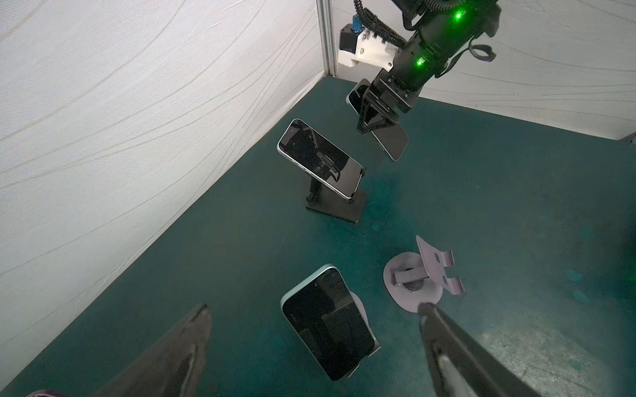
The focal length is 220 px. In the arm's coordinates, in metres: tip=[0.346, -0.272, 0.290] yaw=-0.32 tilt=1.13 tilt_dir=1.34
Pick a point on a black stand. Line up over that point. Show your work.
Black stand: pixel (325, 201)
Where the gripper would land: (344, 352)
Gap right in the image ≈ -0.019 m
Gap up in the image ≈ 0.242 m
Image right, in the arm's axes = (cos(yaw), sin(yaw)) = (cos(-0.32), sin(-0.32)) = (0.949, -0.315)
Image up, in the arm's axes = (-sin(yaw), cos(yaw)) = (0.315, 0.949)
Move = gap right × image right + gap up × image up = -0.019 × (0.949, -0.315) + 0.242 × (0.315, 0.949) = (0.058, 0.236) m
New position = tip + move = (0.346, -0.272) + (0.058, 0.236) = (0.404, -0.036) m
Length of the move = √(0.058² + 0.236²) = 0.243 m
Lined up before the move (within 0.02 m)? 0.243 ≥ 0.02, so no
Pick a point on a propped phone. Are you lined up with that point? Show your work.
Propped phone: pixel (321, 312)
Where the gripper would land: (344, 352)
Gap right in the image ≈ -0.019 m
Gap up in the image ≈ 0.032 m
Image right, in the arm's axes = (cos(yaw), sin(yaw)) = (cos(-0.32), sin(-0.32)) = (0.949, -0.315)
Image up, in the arm's axes = (-sin(yaw), cos(yaw)) = (0.315, 0.949)
Move = gap right × image right + gap up × image up = -0.019 × (0.949, -0.315) + 0.032 × (0.315, 0.949) = (-0.008, 0.036) m
New position = tip + move = (0.346, -0.272) + (-0.008, 0.036) = (0.338, -0.236) m
Length of the move = √((-0.008)² + 0.036²) = 0.037 m
Lined up (within 0.02 m)? 0.037 ≥ 0.02, so no
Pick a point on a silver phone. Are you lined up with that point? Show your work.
Silver phone: pixel (310, 151)
Where the gripper would land: (344, 352)
Gap right in the image ≈ -0.027 m
Gap up in the image ≈ 0.251 m
Image right, in the arm's axes = (cos(yaw), sin(yaw)) = (cos(-0.32), sin(-0.32)) = (0.949, -0.315)
Image up, in the arm's axes = (-sin(yaw), cos(yaw)) = (0.315, 0.949)
Move = gap right × image right + gap up × image up = -0.027 × (0.949, -0.315) + 0.251 × (0.315, 0.949) = (0.053, 0.247) m
New position = tip + move = (0.346, -0.272) + (0.053, 0.247) = (0.399, -0.025) m
Length of the move = √(0.053² + 0.247²) = 0.253 m
Lined up (within 0.02 m)? 0.253 ≥ 0.02, so no
